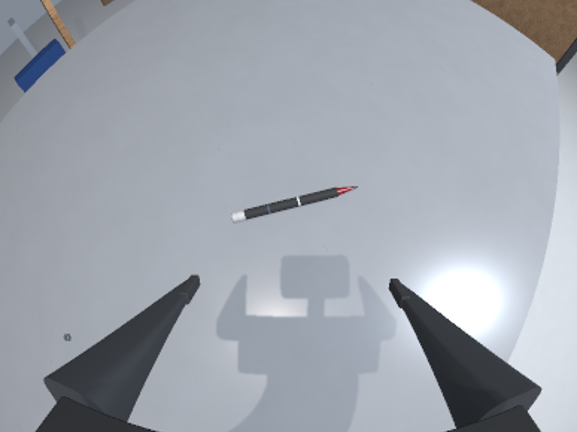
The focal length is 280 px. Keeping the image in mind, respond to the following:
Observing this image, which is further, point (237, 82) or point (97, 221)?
point (237, 82)

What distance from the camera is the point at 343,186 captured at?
32.0cm

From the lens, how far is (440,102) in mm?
366

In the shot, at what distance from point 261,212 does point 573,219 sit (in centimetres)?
191.3

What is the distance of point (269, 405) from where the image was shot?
24.4 centimetres

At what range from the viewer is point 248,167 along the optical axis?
0.329 metres

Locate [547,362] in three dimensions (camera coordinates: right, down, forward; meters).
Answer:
(1.285, 0.776, 0.837)

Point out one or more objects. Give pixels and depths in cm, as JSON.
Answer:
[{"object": "marker", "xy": [289, 203], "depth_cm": 30.2}]

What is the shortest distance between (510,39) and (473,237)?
1.980 ft

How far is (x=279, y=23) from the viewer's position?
0.427 meters

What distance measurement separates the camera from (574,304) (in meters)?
0.915

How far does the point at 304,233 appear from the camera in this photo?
0.994 feet

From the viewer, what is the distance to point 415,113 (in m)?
0.356

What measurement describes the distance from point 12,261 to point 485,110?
807 millimetres

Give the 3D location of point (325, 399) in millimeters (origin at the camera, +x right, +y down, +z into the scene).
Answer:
(37, 191, 245)

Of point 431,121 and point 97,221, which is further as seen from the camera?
point 431,121

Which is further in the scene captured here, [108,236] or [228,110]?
[228,110]

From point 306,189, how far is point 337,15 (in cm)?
38.1
